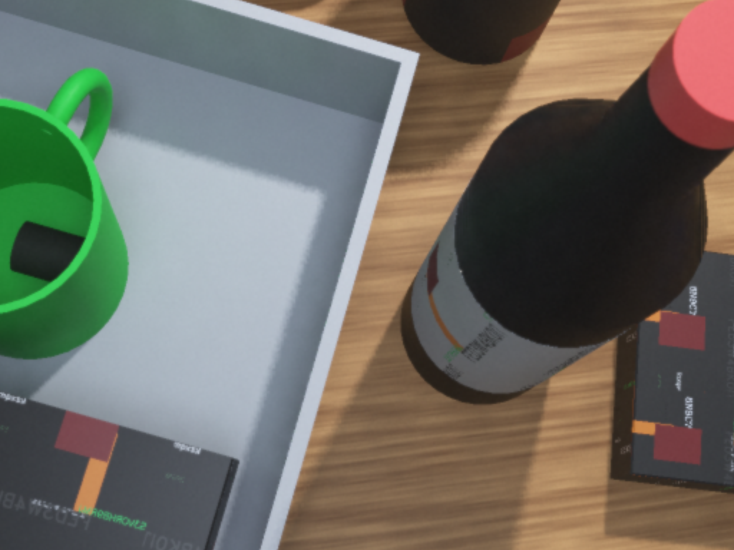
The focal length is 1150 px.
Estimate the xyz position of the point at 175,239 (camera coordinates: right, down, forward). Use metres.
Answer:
(-0.089, -0.016, 0.537)

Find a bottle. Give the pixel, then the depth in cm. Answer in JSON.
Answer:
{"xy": [594, 209], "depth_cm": 31.7}

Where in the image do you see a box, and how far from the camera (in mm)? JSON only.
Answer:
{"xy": [707, 383], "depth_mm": 516}

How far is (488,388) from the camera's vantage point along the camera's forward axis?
48.9 centimetres

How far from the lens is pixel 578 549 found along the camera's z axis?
20.63 inches

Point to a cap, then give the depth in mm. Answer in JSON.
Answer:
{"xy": [43, 251], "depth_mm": 502}

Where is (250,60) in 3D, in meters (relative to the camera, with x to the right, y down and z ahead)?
(-0.054, -0.099, 0.532)

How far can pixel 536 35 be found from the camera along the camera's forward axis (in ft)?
1.839

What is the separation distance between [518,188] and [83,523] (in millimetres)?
211

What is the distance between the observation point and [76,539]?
0.429m

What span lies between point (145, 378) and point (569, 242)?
0.254 metres

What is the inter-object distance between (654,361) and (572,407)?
0.046 m

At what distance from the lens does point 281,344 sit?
530 mm

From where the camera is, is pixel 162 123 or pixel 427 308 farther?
pixel 162 123

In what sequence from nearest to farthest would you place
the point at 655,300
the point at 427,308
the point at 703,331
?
1. the point at 655,300
2. the point at 427,308
3. the point at 703,331

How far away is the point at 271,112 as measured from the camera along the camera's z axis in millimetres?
557

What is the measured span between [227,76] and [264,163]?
0.047 m

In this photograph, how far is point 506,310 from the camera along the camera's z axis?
373mm

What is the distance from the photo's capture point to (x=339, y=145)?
556mm
